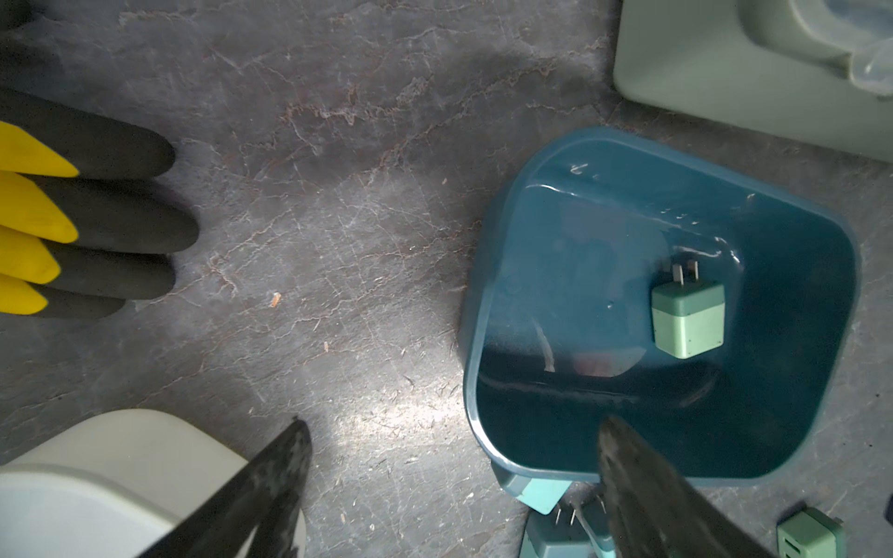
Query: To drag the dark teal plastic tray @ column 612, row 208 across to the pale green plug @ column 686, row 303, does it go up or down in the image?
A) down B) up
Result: A) down
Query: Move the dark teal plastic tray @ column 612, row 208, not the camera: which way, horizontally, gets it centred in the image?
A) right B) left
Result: B) left
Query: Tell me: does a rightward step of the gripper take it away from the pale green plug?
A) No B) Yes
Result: A) No
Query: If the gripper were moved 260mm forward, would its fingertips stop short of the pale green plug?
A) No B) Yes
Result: A) No
